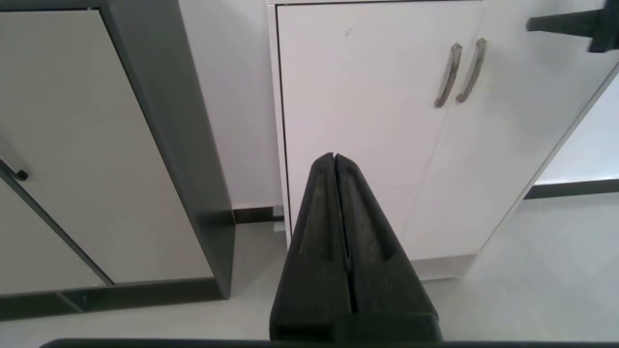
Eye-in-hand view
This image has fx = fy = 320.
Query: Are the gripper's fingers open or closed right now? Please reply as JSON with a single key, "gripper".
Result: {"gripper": "closed"}
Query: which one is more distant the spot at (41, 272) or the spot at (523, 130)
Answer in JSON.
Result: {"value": "spot at (41, 272)"}
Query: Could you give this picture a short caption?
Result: Robot gripper facing white cabinets
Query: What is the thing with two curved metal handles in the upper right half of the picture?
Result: It is a white cabinet with two doors.
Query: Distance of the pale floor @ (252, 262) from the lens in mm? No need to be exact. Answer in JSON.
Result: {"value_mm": 1089}
